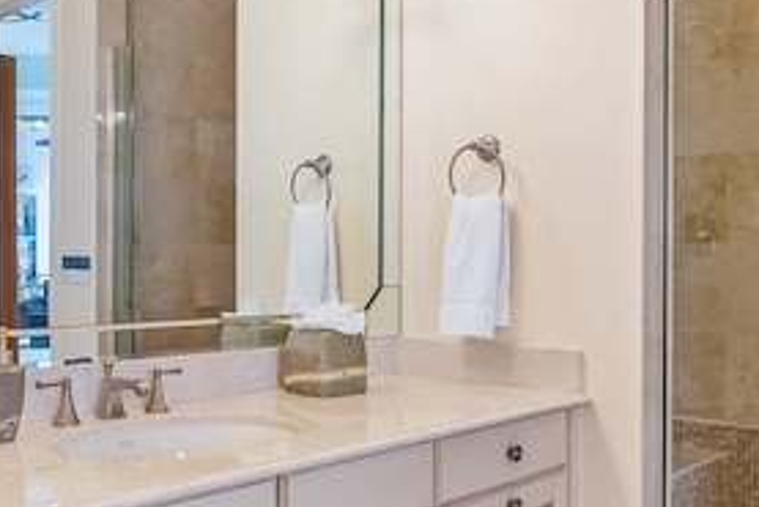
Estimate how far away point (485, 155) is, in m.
2.14
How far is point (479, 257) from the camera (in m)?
2.07
